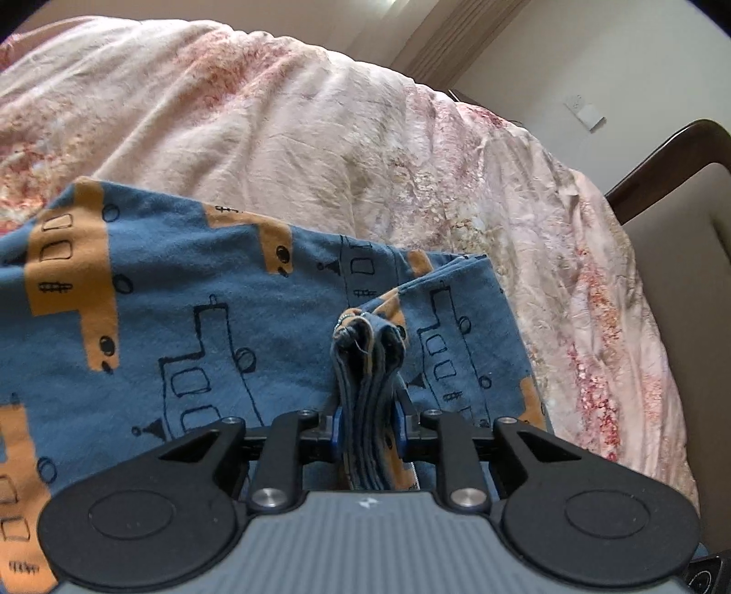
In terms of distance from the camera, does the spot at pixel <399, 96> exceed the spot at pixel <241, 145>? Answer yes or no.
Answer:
Yes.
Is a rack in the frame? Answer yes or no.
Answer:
No.
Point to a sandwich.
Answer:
I can't see the sandwich here.
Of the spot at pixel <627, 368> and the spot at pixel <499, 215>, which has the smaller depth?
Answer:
That's the spot at pixel <499, 215>.
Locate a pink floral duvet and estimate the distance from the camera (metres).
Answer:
<320, 137>, 0.20 metres
